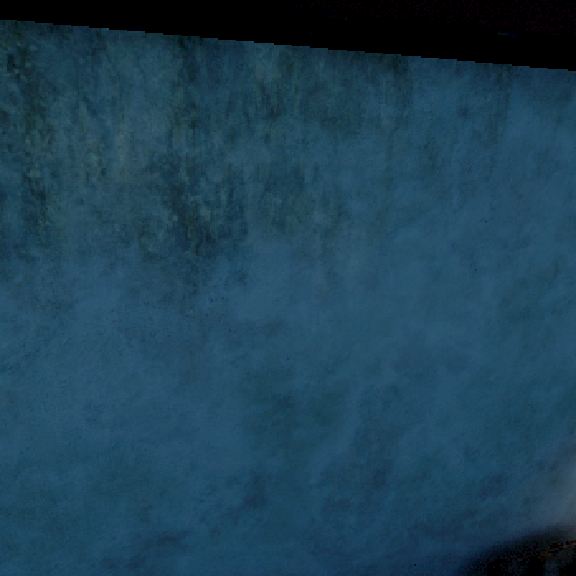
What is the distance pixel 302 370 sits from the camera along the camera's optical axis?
2.35m

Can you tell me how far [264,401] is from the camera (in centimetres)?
236

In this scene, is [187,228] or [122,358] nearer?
[187,228]

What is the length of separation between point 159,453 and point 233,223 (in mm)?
1065

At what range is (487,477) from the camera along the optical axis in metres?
3.03

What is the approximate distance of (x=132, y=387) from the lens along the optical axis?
215 centimetres

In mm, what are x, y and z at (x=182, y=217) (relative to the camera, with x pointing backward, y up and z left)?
(-1942, 251, 373)

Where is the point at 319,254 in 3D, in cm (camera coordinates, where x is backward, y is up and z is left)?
(-215, 13, -13)

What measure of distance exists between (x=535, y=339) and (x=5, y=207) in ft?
8.02

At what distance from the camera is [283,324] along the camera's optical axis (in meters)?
2.23

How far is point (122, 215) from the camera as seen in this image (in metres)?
1.88

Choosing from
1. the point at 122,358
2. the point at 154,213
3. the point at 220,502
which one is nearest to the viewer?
the point at 154,213

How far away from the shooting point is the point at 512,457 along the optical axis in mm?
3028

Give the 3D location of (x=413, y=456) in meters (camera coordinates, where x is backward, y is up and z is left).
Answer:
(-2.78, -0.91, -0.68)

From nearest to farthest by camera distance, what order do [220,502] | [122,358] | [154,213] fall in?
[154,213] < [122,358] < [220,502]

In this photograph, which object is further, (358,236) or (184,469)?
(184,469)

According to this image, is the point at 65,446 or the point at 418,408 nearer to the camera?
the point at 65,446

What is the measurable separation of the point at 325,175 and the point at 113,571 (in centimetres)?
207

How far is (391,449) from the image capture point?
2710 mm

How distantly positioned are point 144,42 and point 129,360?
44.4 inches

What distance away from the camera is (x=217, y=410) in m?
2.31

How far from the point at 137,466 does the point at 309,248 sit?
1198mm

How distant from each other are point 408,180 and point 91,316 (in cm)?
133
